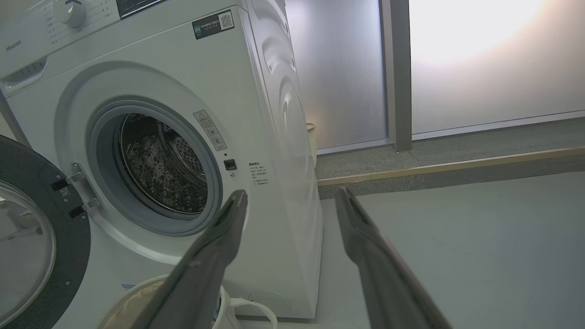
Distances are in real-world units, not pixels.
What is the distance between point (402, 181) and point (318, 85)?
27.27 inches

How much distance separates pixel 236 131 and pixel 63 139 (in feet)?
1.416

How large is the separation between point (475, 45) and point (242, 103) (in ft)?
4.221

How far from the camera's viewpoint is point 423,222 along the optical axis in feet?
2.808

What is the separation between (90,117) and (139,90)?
15.3 cm

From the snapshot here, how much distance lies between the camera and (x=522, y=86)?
1082 mm

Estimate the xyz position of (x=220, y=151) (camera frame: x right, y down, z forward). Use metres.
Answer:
(-0.137, -0.022, 0.441)

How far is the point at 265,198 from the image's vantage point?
44.2 cm

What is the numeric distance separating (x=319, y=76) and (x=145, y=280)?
3.929 feet

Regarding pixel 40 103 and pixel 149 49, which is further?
pixel 40 103

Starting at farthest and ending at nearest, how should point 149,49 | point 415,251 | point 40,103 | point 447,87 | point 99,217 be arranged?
point 447,87
point 415,251
point 99,217
point 40,103
point 149,49

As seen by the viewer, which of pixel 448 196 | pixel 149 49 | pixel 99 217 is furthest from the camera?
pixel 448 196

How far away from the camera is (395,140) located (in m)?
1.204

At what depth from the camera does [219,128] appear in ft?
1.368

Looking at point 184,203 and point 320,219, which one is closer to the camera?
point 184,203

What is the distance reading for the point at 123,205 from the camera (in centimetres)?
55.0

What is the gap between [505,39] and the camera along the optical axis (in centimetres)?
101.6

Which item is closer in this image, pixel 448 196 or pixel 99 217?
pixel 99 217

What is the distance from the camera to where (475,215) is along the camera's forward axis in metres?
0.824

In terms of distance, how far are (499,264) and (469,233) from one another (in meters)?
0.144

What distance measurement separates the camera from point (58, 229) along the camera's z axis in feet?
1.523

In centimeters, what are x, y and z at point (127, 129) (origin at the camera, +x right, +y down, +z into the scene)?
(-41.6, -8.6, 56.4)

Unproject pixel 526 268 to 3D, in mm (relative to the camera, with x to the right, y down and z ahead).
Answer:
(660, 295, 589)
